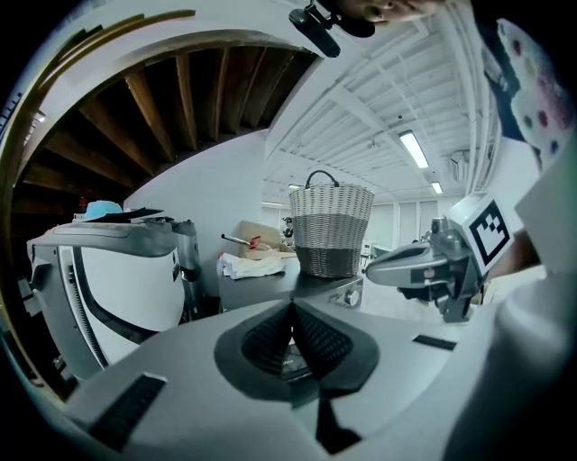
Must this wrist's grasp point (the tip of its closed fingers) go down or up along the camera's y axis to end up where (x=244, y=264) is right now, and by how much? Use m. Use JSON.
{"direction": "down", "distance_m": 0.110}

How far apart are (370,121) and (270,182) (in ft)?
11.60

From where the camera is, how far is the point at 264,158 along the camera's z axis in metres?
1.81

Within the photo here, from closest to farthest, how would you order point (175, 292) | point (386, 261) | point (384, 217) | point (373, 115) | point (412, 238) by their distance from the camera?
1. point (386, 261)
2. point (175, 292)
3. point (373, 115)
4. point (412, 238)
5. point (384, 217)

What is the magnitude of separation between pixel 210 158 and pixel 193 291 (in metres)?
1.50

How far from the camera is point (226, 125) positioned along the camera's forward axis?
1.29m

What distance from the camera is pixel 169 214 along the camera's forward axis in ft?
4.16

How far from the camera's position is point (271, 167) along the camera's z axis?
3249 mm

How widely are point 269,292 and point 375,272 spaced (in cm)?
38.1

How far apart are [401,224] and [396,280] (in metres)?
6.46

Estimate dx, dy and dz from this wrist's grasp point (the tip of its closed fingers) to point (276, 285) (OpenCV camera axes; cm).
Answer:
(-5.6, 16.2, 39.0)

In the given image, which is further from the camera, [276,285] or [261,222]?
[261,222]

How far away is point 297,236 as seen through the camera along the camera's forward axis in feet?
2.27

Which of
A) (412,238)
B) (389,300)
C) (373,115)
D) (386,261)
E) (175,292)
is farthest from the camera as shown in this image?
(412,238)

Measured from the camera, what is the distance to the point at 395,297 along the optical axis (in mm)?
2162

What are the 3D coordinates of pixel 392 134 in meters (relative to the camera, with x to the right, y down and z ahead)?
(1.431, -1.324, 1.358)

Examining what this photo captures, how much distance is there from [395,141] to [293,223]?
2.15 metres

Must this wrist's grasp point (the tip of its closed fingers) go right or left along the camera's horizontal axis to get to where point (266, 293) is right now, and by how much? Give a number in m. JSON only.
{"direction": "left", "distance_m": 0.085}

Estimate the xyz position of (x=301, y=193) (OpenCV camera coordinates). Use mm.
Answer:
(59, -171, 605)

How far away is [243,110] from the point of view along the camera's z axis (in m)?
1.23

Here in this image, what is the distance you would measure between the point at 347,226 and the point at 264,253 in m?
0.70

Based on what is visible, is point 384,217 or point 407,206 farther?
point 384,217

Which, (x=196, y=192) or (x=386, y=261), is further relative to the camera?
(x=196, y=192)

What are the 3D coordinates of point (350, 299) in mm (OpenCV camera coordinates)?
(249, 281, 487)

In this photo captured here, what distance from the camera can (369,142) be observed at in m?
1.93

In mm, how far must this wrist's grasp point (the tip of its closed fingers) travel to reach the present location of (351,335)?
62

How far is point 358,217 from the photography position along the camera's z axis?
0.56m
